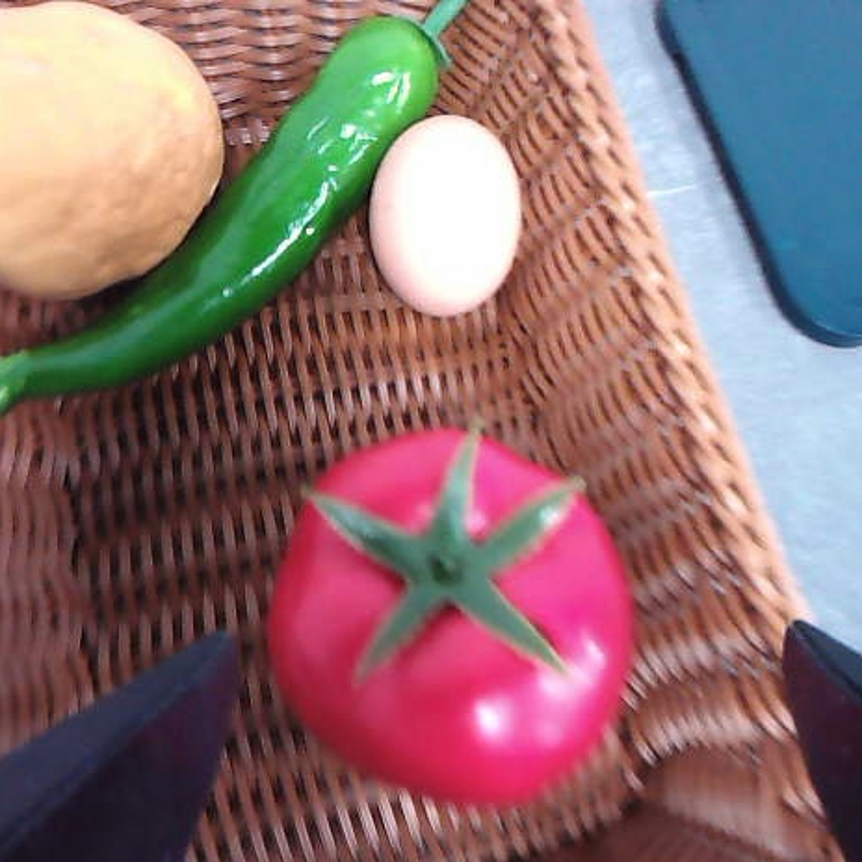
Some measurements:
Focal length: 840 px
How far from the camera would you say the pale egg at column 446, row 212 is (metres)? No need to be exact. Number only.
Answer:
0.23
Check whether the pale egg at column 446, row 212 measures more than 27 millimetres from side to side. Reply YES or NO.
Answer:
YES
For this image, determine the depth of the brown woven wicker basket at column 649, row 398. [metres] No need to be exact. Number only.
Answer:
0.22
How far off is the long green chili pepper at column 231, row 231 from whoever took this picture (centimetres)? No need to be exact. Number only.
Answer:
23
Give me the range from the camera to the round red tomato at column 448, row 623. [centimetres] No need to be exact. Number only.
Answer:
17
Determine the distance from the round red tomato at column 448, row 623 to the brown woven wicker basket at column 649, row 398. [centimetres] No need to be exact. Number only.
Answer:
8
